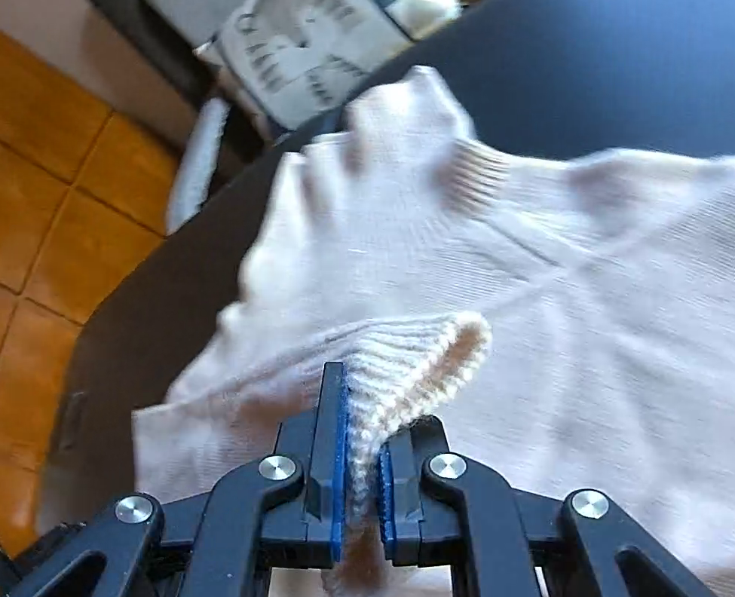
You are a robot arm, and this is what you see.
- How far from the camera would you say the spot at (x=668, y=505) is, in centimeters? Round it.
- around 13 centimeters
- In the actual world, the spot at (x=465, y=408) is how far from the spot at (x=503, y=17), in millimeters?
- around 314 millimeters
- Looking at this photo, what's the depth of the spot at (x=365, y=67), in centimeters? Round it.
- around 78 centimeters
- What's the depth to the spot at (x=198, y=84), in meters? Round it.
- around 1.06 meters
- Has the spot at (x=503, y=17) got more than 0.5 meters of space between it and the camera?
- no
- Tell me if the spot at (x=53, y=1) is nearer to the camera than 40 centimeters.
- no
